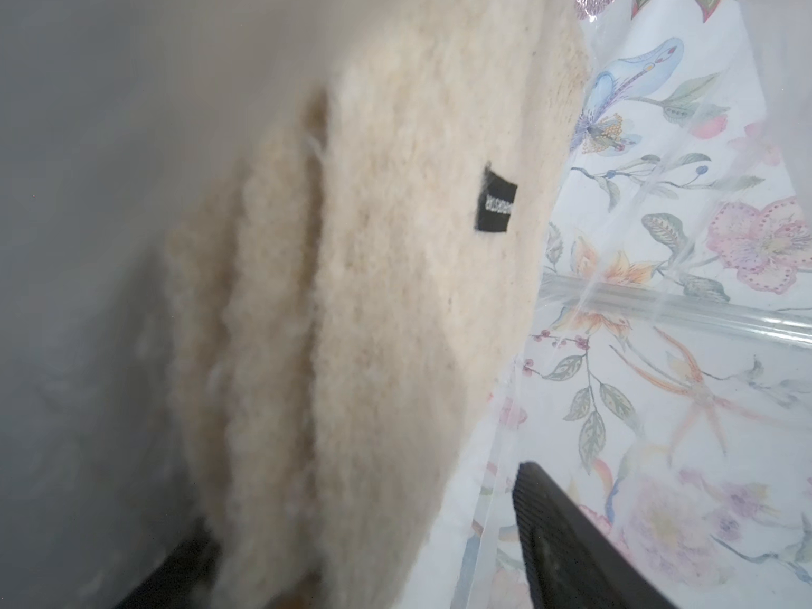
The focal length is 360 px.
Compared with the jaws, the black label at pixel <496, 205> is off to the right.
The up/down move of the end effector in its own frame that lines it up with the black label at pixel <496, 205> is 1.9in up.
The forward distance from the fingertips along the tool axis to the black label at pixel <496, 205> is 3.4in.
